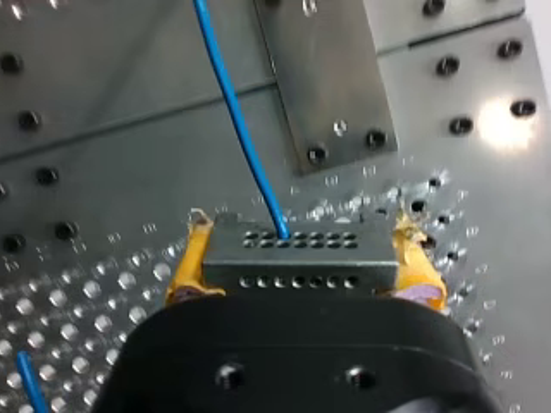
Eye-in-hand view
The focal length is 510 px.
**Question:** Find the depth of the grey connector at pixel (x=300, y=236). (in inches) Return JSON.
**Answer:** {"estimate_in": 4.6}

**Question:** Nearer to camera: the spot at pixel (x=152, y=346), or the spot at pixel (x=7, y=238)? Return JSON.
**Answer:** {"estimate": "spot at pixel (x=152, y=346)"}

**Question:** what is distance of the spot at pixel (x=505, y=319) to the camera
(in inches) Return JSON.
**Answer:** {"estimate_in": 10.4}

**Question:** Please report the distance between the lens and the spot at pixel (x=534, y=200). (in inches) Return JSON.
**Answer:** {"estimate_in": 10.1}

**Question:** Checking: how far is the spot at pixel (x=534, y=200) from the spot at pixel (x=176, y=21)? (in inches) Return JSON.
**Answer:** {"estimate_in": 7.9}

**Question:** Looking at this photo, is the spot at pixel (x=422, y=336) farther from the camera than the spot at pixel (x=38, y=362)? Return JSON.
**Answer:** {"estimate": false}

